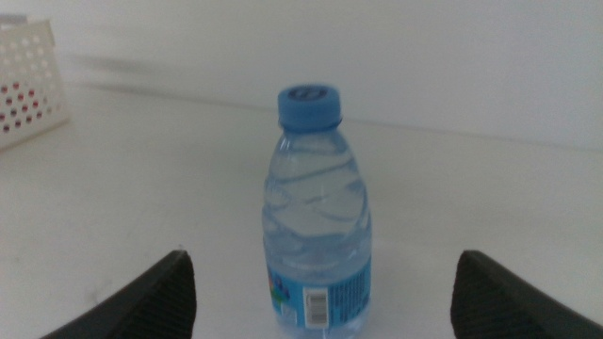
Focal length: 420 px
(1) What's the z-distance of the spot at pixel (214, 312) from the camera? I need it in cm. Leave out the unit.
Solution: 30.1
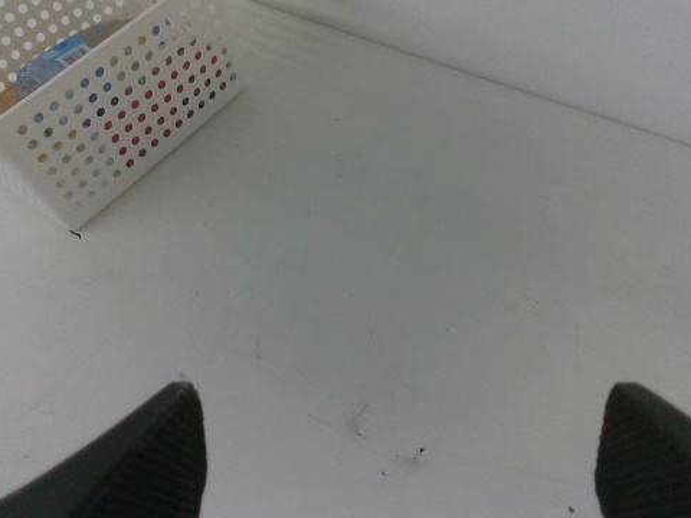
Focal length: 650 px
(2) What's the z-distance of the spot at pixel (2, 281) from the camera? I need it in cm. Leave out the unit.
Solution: 57.7
